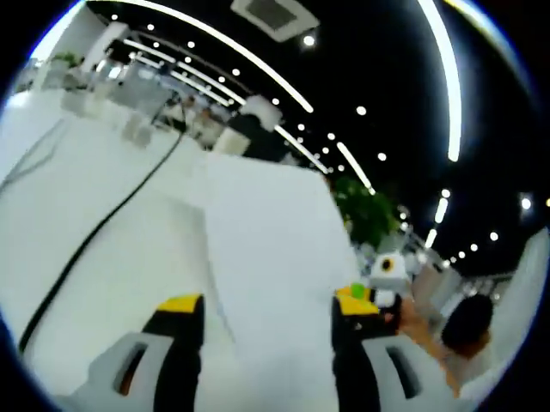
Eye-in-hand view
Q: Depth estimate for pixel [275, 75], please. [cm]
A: The depth is 336.7 cm.
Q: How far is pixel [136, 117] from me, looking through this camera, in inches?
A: Its depth is about 10.3 in.
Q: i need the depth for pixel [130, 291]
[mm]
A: It's 86 mm away.
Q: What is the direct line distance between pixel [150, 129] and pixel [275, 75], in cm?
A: roughly 431.9 cm
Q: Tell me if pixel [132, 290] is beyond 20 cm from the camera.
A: nope
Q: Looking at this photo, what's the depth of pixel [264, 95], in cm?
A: Pixel [264, 95] sits about 502.9 cm away.
